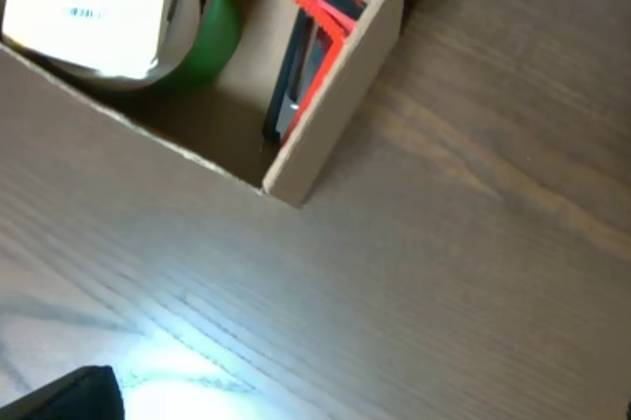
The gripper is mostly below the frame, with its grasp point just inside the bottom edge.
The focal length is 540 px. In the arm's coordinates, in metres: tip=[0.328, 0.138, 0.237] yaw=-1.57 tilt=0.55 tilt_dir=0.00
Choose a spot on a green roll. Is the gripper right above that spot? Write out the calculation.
Green roll: at (216, 27)
Where the gripper would land: (373, 310)
Offset right in the picture ≈ -0.093 m
Offset up in the picture ≈ 0.165 m
Picture right, in the arm's axes = (cos(yaw), sin(yaw)) = (cos(-1.57), sin(-1.57)) = (0.001, -1.000)
Picture up, in the arm's axes = (-sin(yaw), cos(yaw)) = (1.000, 0.001)
Move = offset right * picture right + offset up * picture up = -0.093 * (0.001, -1.000) + 0.165 * (1.000, 0.001) = (0.165, 0.093) m
Goal = tip + move = (0.328, 0.138) + (0.165, 0.093) = (0.493, 0.231) m
Length of the move = sqrt(0.165^2 + 0.093^2) = 0.189 m
Lined up (within 0.02 m)? 0.189 >= 0.02, so no
